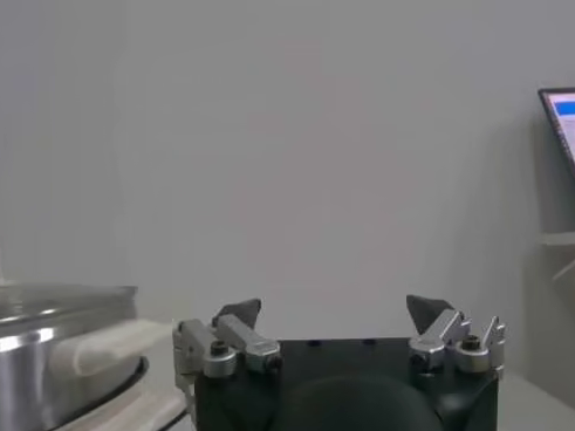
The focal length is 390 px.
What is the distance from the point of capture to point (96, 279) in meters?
0.630

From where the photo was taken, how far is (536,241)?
1.930ft

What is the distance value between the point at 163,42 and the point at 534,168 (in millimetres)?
639

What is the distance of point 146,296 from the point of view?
2.049 feet

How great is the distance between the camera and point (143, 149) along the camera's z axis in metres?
0.647

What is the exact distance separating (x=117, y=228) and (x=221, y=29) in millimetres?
360

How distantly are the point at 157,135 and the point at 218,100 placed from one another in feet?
0.371

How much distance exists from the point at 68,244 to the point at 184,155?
23.1 cm

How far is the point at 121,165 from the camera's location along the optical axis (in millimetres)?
646

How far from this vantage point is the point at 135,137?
647 millimetres

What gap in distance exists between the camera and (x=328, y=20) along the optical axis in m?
0.623

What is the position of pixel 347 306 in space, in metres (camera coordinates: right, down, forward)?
(0.097, 0.146, 0.613)

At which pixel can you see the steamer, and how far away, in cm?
(29,350), 23.7 cm

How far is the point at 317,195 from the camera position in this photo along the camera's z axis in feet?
2.020

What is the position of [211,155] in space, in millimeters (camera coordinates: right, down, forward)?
(-121, -97, 641)
